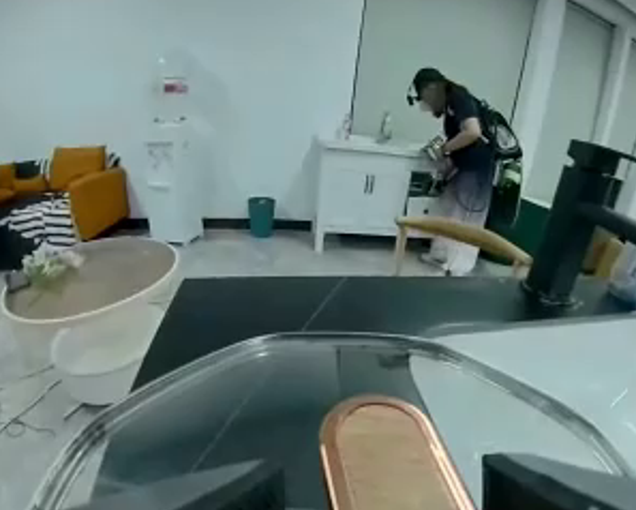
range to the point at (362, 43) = 2.40 m
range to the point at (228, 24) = 2.26 m
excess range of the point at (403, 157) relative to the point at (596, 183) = 1.96 m
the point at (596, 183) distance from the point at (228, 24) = 2.79 m
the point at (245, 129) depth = 2.55 m
